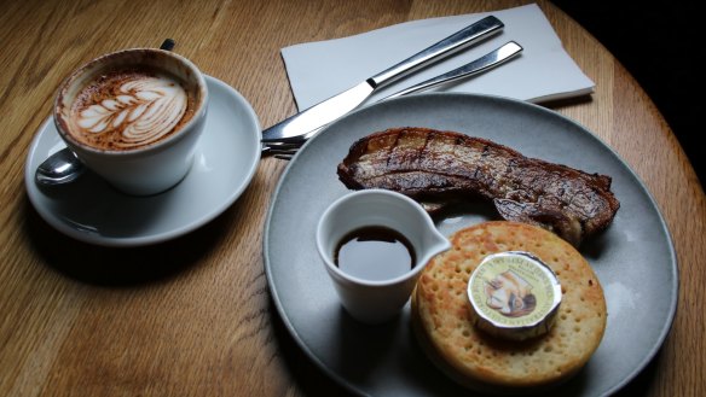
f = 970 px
> Looking at this photo, what's the depth of the fork near <432, 82>? Round it.
Roughly 64 cm.
> How far from the camera would you say the metal spoon near <68, 158> is? Round it.
Roughly 57 cm.
> Which one is farther, camera-wise: the white paper napkin near <417, 35> or the butter pat near <514, 296>?
The white paper napkin.
